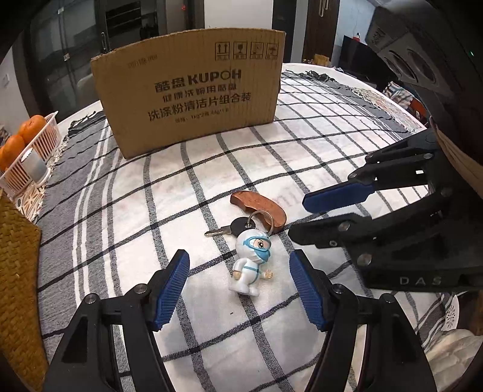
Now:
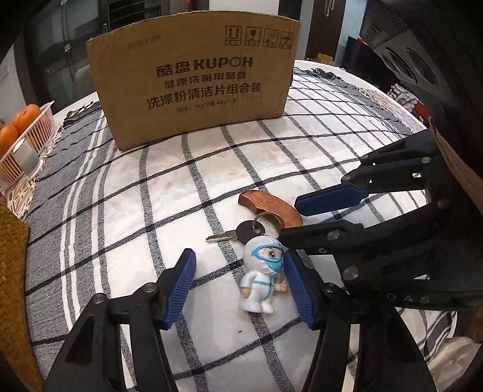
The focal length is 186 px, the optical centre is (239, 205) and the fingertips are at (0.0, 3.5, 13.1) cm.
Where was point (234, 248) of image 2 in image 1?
[226, 241]
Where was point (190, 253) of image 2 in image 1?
[183, 254]
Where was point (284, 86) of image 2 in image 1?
[273, 94]
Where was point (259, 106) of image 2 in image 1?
[250, 114]
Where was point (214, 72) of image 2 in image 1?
[207, 85]
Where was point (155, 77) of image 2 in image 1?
[154, 92]
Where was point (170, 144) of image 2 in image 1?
[170, 152]
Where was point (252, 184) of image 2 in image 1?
[243, 185]
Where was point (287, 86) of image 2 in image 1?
[275, 94]
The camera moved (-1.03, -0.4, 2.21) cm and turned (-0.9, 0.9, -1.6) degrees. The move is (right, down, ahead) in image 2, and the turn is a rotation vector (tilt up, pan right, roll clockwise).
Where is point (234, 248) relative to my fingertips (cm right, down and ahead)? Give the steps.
In image 1: (226, 241)
Lens distortion: small
With the camera's turn undone = (226, 241) rotated by (0.9, -0.9, 1.6) degrees = (222, 238)
Disparity in x = 222 - 234 = -12 px
Pixels from centre = 222 - 239 = -17 px
Depth = (focal length × move right - pixels from centre × move ahead) / disparity = (186 × (-1.03) - (-17) × 2.21) / (-12) = (-191.58 - (-37.57)) / (-12) = -154.01 / (-12) = 12.8 cm
Right of the camera = (x - centre x) × depth / focal length = (234 - 239) × 12.8 / 186 = -0.3 cm
Down from the camera = (y - centre y) × depth / focal length = (248 - 205) × 12.8 / 186 = 3.0 cm
Offset = (right, down, depth) - fingertips = (-0.3, 3.0, 12.8) - (0.0, 3.5, 13.1) = (-0.3, -0.5, -0.3) cm
Between the fingers? yes
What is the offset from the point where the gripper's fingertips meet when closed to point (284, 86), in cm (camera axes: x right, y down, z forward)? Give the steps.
In image 1: (273, 94)
Lens distortion: too large to triangulate
Depth by eye ≈ 20.1 cm
Right of the camera ≈ 5.9 cm
Down from the camera ≈ -15.4 cm
Offset = (right, down, depth) - fingertips = (5.9, -15.4, 20.1) - (0.0, 3.5, 13.1) = (5.9, -18.9, 7.0) cm
Between the fingers? no
